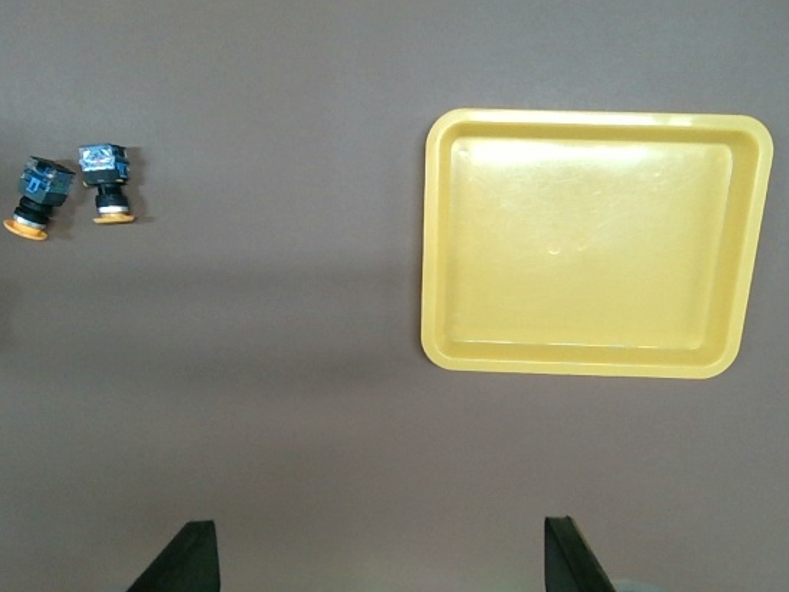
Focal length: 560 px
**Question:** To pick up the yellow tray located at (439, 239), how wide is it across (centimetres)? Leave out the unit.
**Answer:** 33.6

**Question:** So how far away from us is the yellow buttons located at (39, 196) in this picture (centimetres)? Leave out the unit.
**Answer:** 56.1

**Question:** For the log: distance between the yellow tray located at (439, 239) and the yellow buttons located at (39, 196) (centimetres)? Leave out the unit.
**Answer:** 40.9

